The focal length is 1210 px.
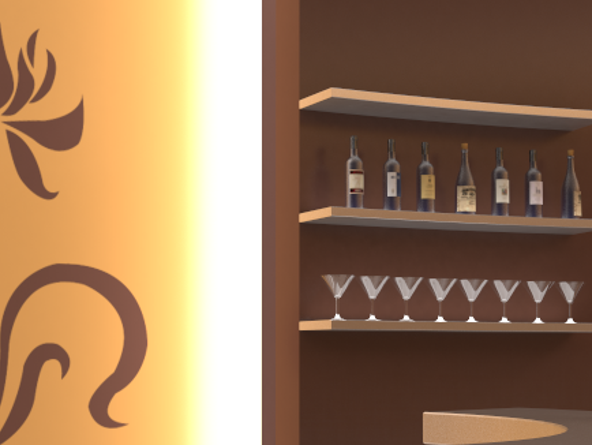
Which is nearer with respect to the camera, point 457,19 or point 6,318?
point 6,318

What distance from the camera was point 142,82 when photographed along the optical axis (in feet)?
17.3

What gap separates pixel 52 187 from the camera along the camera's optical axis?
497 cm

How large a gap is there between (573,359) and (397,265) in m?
0.92

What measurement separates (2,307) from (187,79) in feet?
4.41

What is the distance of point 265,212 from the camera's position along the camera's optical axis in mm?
6275

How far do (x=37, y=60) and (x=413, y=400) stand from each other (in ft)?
6.81

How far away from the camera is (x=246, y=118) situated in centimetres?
558

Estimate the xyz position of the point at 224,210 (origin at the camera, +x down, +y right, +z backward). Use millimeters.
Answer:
(-50, -324, -5459)

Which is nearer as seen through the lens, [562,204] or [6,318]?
[6,318]

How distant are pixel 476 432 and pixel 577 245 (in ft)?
6.08

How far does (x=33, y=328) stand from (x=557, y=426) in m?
2.45

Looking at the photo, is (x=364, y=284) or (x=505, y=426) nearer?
(x=505, y=426)

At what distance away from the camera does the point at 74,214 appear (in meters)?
5.02

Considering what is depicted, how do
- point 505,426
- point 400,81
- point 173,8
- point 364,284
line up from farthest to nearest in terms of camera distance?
1. point 173,8
2. point 400,81
3. point 364,284
4. point 505,426

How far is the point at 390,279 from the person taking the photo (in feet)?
15.7

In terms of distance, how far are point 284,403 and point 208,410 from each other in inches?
25.1

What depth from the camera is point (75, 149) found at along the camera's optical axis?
5.05m

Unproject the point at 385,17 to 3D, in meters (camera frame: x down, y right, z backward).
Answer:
(-0.83, 0.36, -5.03)

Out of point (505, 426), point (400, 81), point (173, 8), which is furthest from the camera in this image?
point (173, 8)

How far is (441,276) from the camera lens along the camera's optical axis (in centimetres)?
502

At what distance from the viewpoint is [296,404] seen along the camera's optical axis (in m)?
4.70

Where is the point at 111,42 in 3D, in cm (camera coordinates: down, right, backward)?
(-76, -79, -520)
